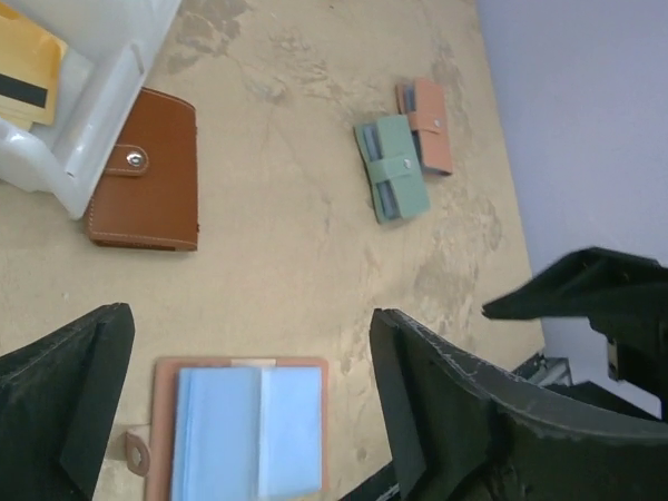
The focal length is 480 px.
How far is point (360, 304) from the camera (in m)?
0.460
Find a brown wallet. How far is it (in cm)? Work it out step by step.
Position in the image: (145, 200)
Endpoints: (140, 247), (152, 90)
Apparent size = sqrt((152 - 140)^2 + (247 - 90)^2) = 157 px
Actual size: about 10.6 cm
Depth = focal length * actual size / apparent size = 480 * 10.6 / 157 = 32.4 cm
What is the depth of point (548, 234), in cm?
74.2
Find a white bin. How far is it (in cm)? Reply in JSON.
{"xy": [106, 6], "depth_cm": 27.1}
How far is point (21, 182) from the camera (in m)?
0.259
